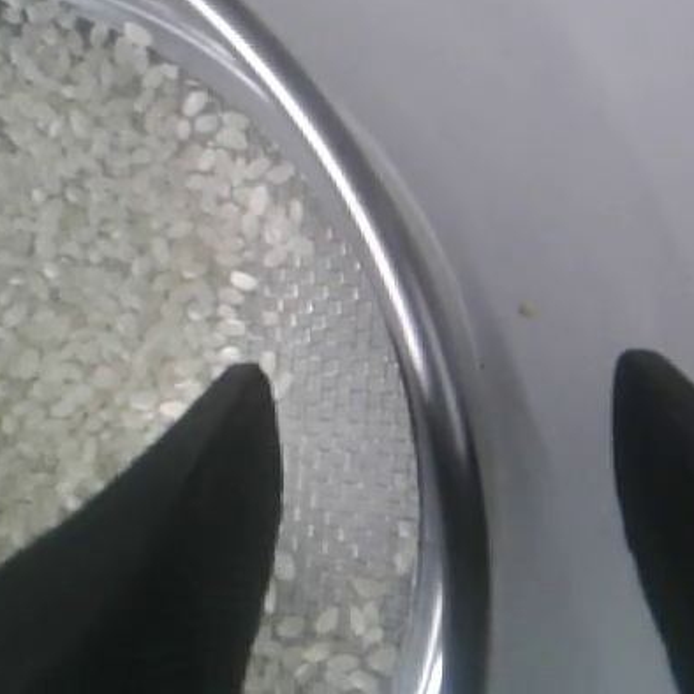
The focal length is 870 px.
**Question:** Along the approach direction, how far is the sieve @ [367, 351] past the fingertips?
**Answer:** 2.5 centimetres

